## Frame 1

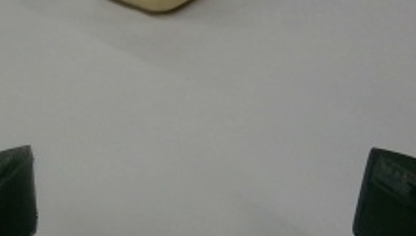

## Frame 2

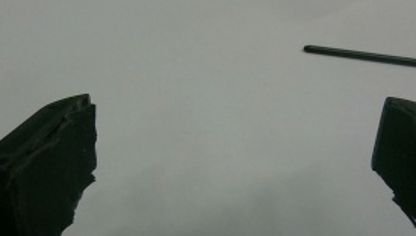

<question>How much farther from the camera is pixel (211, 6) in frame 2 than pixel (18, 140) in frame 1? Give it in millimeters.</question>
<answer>114</answer>
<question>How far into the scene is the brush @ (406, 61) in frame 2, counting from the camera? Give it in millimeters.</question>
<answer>259</answer>
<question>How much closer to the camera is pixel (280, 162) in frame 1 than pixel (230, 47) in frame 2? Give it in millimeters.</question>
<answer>69</answer>
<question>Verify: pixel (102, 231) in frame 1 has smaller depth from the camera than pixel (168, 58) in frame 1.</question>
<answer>Yes</answer>
